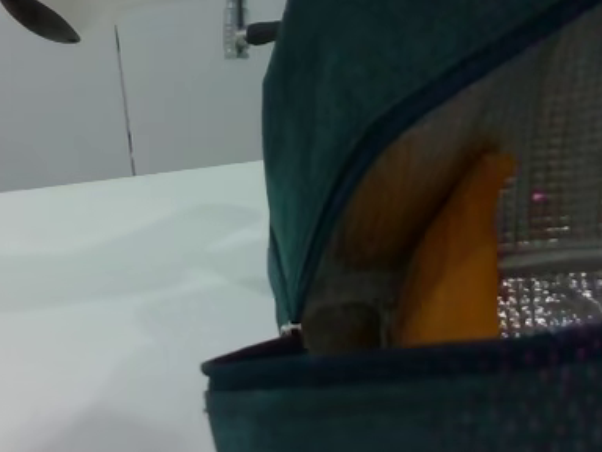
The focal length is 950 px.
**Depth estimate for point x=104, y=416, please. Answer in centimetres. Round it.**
~41 centimetres

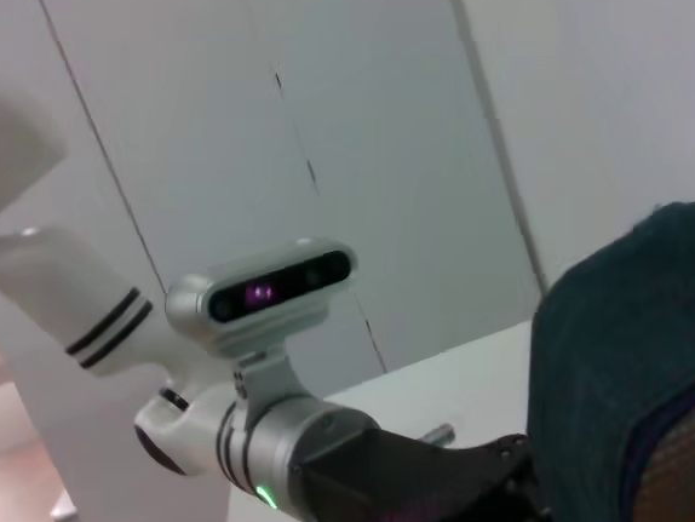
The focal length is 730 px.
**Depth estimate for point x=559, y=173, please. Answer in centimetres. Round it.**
~107 centimetres

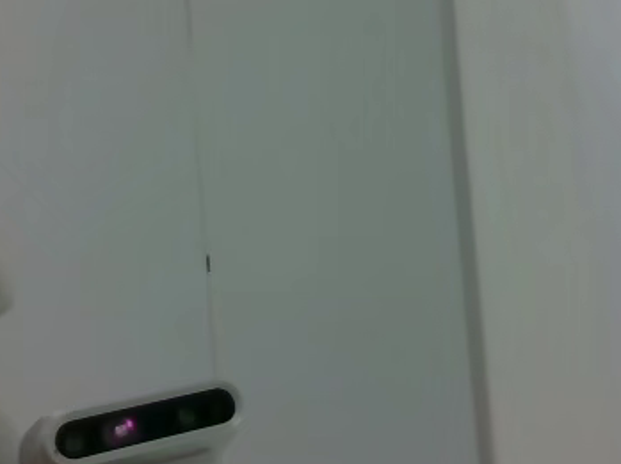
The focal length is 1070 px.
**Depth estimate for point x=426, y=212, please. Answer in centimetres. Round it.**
~132 centimetres

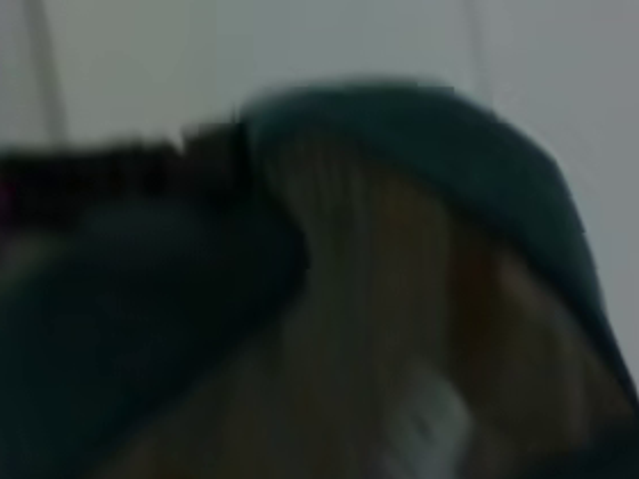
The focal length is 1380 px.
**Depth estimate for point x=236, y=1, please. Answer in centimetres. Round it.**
~100 centimetres

